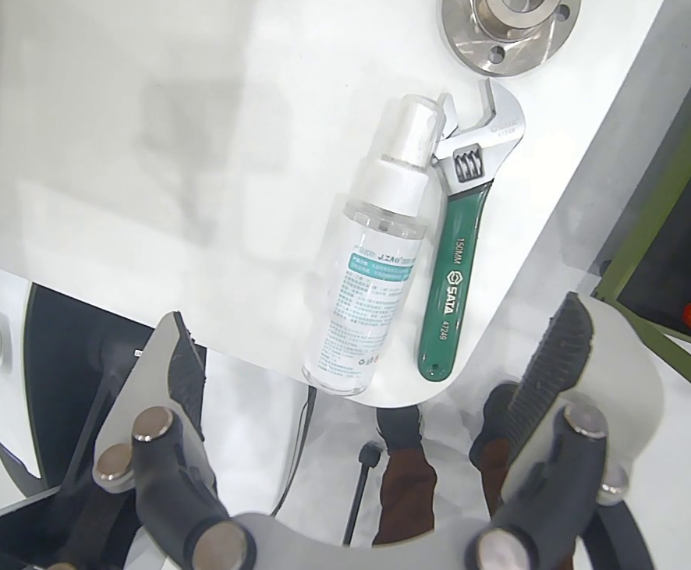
Checking: how far is the green-handled wrench located at column 464, row 231 from the spray bottle located at column 373, row 260? Tell me briefly.
About 5.1 centimetres apart.
Please report the distance between the lens and the green-handled wrench located at column 464, row 231. Tell me briefly.
About 18.1 centimetres.
What is the distance between pixel column 383, row 157 and pixel column 433, row 423, measured point to point? Tell me briefly.
Approximately 92.9 centimetres.
Depth estimate for pixel column 65, row 227, please. Tell me briefly.
Its depth is about 22.1 centimetres.
How far away from the viewer does the spray bottle located at column 373, row 260 sit? Tell me briefly.
Roughly 16.4 centimetres.
